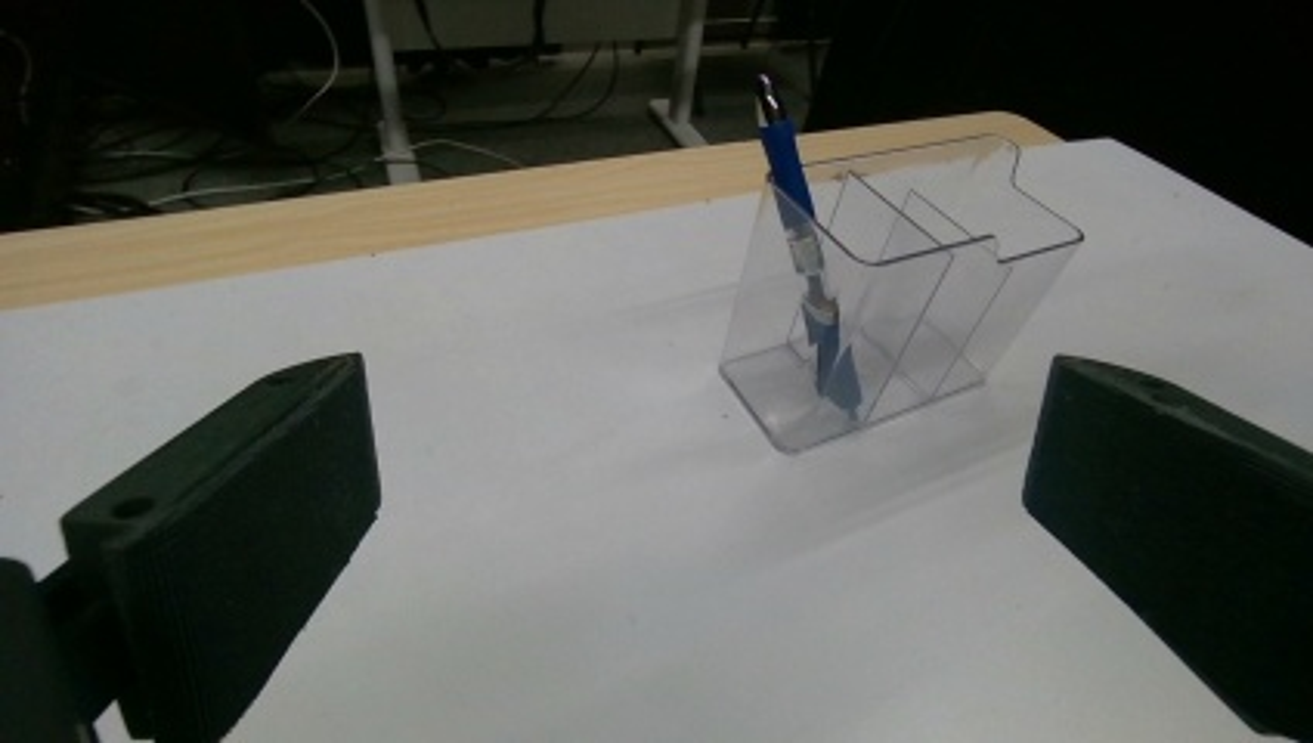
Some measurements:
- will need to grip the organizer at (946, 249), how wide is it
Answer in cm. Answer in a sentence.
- The breadth of the organizer at (946, 249) is about 14.5 centimeters.
